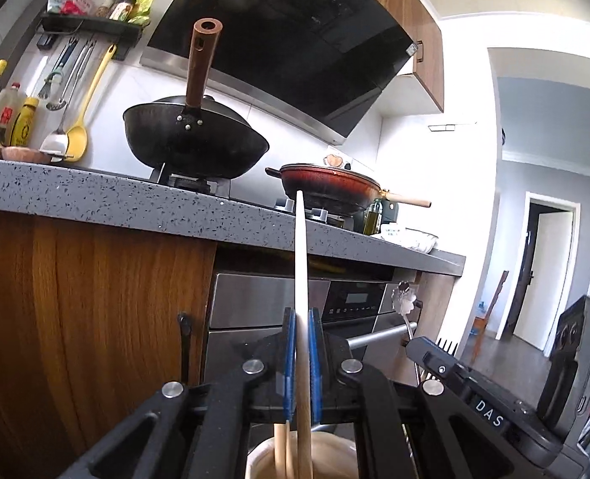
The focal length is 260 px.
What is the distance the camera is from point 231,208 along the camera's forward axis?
0.26 m

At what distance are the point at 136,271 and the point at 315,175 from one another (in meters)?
0.55

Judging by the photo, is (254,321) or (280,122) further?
(280,122)

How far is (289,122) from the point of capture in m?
0.98

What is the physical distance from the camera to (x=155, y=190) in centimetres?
21.1

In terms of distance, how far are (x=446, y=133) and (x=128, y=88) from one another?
1343mm

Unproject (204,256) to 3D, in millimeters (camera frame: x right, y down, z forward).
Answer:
(-103, 19, 283)

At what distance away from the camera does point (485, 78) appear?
84.8cm

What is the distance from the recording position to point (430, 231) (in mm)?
1079

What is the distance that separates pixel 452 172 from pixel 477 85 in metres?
0.53

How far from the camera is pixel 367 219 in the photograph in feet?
3.51

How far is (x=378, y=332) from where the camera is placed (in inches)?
19.37

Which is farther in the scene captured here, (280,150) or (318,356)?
(280,150)

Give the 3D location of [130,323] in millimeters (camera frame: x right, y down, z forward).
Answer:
(-182, 90, 233)

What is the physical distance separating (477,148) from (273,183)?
0.94 m

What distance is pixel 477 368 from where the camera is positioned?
162.6cm

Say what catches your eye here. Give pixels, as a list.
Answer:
- ceramic holder (260,474)
